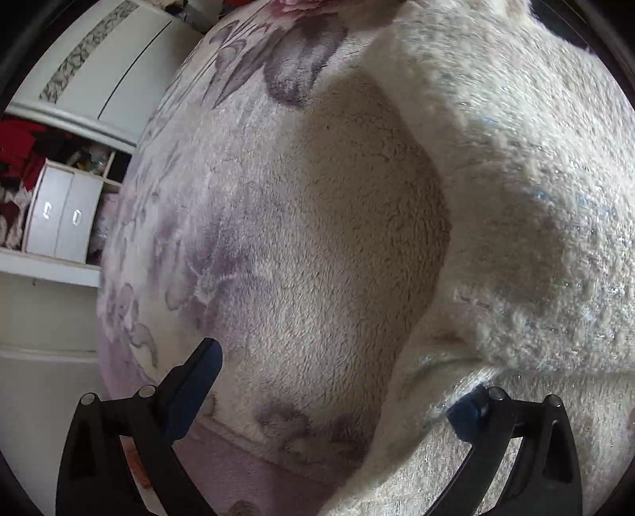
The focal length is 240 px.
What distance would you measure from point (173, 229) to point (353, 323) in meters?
0.230

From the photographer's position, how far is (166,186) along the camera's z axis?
28.5cm

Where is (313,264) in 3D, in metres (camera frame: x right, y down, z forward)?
(-0.002, -0.004, 0.141)

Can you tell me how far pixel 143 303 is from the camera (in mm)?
268

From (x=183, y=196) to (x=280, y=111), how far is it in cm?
14.6

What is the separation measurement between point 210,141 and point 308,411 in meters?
0.284

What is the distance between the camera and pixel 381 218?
12.5 centimetres

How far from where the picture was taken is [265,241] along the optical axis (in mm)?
164

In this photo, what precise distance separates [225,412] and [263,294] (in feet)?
0.336

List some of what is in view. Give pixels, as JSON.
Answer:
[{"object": "cream jacket", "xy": [536, 179]}]

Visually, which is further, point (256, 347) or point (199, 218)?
point (199, 218)

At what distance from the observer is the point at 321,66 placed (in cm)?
17.3

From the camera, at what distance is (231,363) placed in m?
0.164

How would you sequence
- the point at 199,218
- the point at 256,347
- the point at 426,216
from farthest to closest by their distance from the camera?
the point at 199,218 → the point at 256,347 → the point at 426,216

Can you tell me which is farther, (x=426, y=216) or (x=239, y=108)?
(x=239, y=108)

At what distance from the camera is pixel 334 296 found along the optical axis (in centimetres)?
13.1

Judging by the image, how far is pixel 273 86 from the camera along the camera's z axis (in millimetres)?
202

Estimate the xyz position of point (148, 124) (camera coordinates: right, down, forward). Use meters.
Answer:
(-0.474, -0.414, 0.478)
